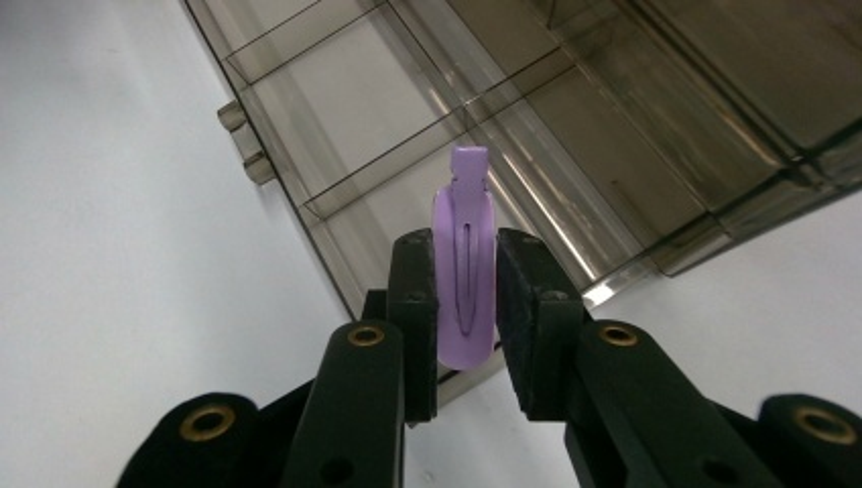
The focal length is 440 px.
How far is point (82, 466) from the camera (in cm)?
15.3
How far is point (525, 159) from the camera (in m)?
0.162
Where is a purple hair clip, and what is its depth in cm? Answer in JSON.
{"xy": [464, 279], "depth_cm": 9.5}
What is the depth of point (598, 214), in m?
0.153
